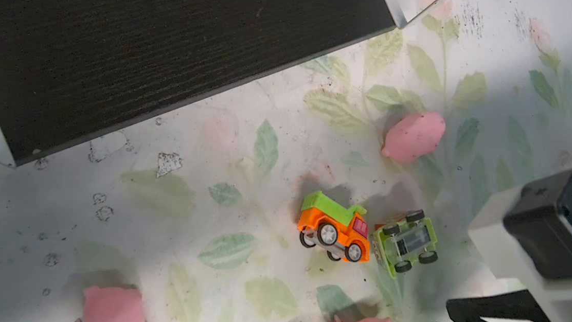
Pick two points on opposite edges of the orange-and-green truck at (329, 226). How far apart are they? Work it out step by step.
Actual size ≈ 4.5 cm
Opposite edges: (300, 216), (368, 240)
Size in the image = √((368 − 300)² + (240 − 216)²) = 72 px
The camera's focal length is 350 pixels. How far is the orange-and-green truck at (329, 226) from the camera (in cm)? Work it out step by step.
Depth = focal length × actual size / size in the image = 350 × 4.5 / 72 = 21.9 cm
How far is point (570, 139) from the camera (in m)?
0.388
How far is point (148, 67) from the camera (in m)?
0.204
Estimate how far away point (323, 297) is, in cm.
23.4
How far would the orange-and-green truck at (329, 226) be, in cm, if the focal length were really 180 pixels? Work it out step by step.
Depth = focal length × actual size / size in the image = 180 × 4.5 / 72 = 11.2 cm
